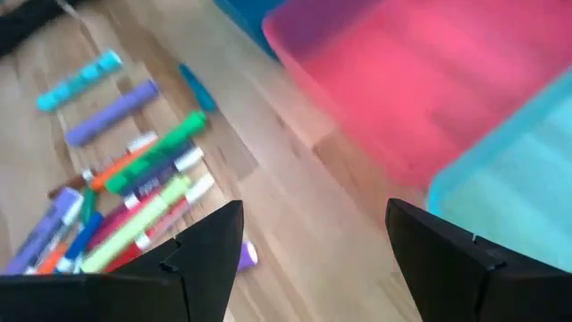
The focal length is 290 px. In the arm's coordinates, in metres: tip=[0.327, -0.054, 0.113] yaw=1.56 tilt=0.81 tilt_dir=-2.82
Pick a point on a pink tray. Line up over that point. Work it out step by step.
Pink tray: at (420, 70)
Going straight down, the gripper lands at: (359, 246)
Error right in the image: about 0.067 m
Error up in the image: about 0.152 m
Image right, in the arm's axes = (cos(yaw), sin(yaw)) = (cos(1.56), sin(1.56)) = (0.011, 1.000)
Image up, in the arm's axes = (-sin(yaw), cos(yaw)) = (-1.000, 0.011)
Move = error right * image right + error up * image up = 0.067 * (0.011, 1.000) + 0.152 * (-1.000, 0.011) = (-0.151, 0.069) m
New position = tip + move = (0.327, -0.054) + (-0.151, 0.069) = (0.176, 0.015) m
Distance to move = sqrt((-0.151)^2 + 0.069^2) = 0.166 m
Lined up before moving (within 0.02 m)? 0.166 >= 0.02, so no
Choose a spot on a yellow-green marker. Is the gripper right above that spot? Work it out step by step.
Yellow-green marker: at (123, 236)
Going straight down, the gripper lands at: (359, 246)
Error right in the image: about -0.207 m
Error up in the image: about 0.011 m
Image right, in the arm's axes = (cos(yaw), sin(yaw)) = (cos(1.56), sin(1.56)) = (0.011, 1.000)
Image up, in the arm's axes = (-sin(yaw), cos(yaw)) = (-1.000, 0.011)
Move = error right * image right + error up * image up = -0.207 * (0.011, 1.000) + 0.011 * (-1.000, 0.011) = (-0.013, -0.207) m
New position = tip + move = (0.327, -0.054) + (-0.013, -0.207) = (0.314, -0.261) m
Distance to move = sqrt((-0.013)^2 + (-0.207)^2) = 0.207 m
Lined up (within 0.02 m)? 0.207 >= 0.02, so no
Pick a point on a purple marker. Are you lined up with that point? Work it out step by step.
Purple marker: at (134, 99)
Going straight down, the gripper lands at: (359, 246)
Error right in the image: about -0.237 m
Error up in the image: about 0.166 m
Image right, in the arm's axes = (cos(yaw), sin(yaw)) = (cos(1.56), sin(1.56)) = (0.011, 1.000)
Image up, in the arm's axes = (-sin(yaw), cos(yaw)) = (-1.000, 0.011)
Move = error right * image right + error up * image up = -0.237 * (0.011, 1.000) + 0.166 * (-1.000, 0.011) = (-0.169, -0.235) m
New position = tip + move = (0.327, -0.054) + (-0.169, -0.235) = (0.158, -0.289) m
Distance to move = sqrt((-0.169)^2 + (-0.235)^2) = 0.289 m
Lined up (within 0.02 m)? 0.289 >= 0.02, so no
